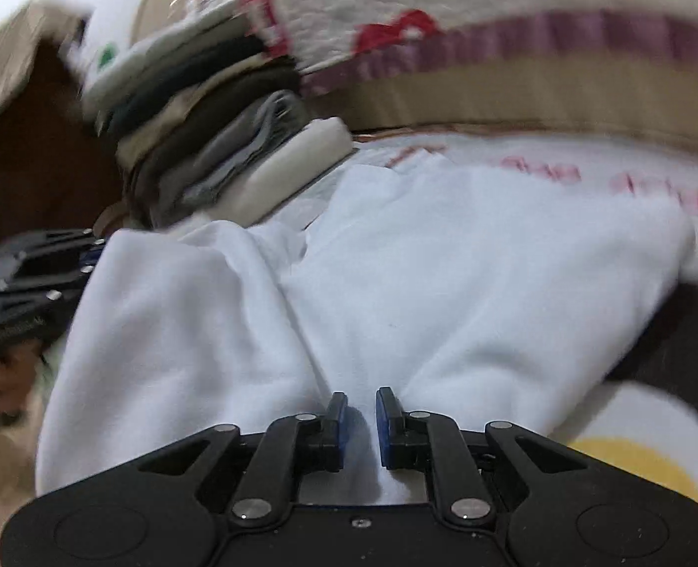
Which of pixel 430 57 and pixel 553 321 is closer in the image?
pixel 553 321

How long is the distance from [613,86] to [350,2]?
0.336 m

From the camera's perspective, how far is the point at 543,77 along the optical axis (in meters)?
0.287

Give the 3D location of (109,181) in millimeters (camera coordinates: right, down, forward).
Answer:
(-596, -267, 760)

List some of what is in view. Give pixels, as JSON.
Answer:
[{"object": "white garment", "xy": [418, 282]}]

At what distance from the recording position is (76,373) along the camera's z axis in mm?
116

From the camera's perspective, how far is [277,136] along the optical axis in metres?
0.508

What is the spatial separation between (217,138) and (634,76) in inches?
19.86

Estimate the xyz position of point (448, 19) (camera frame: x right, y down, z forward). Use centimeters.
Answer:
(10.3, -29.0, 31.6)

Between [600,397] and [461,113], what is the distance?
1.291ft

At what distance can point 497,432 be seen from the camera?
8.2cm

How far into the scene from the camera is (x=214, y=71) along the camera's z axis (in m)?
0.457

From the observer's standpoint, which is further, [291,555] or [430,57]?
[430,57]

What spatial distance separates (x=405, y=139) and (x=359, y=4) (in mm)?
206

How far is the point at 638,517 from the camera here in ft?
0.128

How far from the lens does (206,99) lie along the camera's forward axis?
1.539 ft

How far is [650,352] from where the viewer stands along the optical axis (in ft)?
0.418
